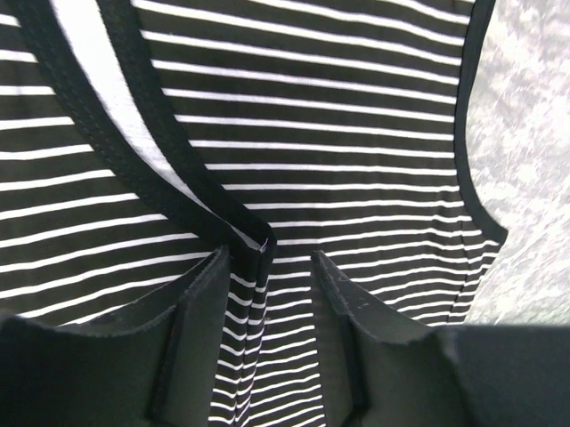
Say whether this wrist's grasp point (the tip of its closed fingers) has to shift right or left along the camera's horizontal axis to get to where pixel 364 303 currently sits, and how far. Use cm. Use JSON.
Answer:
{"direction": "right", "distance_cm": 2.6}

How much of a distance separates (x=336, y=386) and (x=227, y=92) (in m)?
0.114

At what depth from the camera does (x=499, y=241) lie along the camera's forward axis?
0.819ft

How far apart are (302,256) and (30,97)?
0.131 m

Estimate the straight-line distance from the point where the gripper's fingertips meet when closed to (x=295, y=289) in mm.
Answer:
47

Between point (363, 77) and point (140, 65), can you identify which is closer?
point (140, 65)

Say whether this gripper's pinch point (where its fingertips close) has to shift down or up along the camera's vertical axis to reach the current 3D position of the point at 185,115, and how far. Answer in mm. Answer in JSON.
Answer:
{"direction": "up", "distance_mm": 58}

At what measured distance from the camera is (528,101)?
214 mm

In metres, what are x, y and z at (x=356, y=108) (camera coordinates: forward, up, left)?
(0.167, 0.052, -0.035)

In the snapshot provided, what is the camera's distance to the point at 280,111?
6.01 inches

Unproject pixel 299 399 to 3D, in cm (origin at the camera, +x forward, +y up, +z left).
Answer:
(22.1, -11.7, -1.0)

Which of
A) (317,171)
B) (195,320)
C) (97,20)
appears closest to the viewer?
(195,320)

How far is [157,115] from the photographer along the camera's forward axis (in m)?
0.134

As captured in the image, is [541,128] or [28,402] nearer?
[28,402]

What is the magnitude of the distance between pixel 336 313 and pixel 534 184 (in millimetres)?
237

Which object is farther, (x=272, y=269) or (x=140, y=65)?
(x=272, y=269)

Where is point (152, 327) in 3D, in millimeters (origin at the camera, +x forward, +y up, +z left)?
(66, -22, 25)

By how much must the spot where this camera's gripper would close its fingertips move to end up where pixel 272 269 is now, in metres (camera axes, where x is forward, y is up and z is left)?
(0.029, -0.010, 0.000)

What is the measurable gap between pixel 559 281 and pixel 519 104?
18.8 cm

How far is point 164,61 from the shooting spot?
129mm

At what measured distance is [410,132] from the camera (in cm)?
18.4

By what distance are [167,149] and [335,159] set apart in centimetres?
7.9

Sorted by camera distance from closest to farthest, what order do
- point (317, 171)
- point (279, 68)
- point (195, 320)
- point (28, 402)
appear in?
point (28, 402), point (195, 320), point (279, 68), point (317, 171)

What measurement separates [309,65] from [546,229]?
241mm

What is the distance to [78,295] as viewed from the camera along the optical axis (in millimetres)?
145

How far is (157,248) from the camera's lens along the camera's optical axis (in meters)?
0.151

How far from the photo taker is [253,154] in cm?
15.4
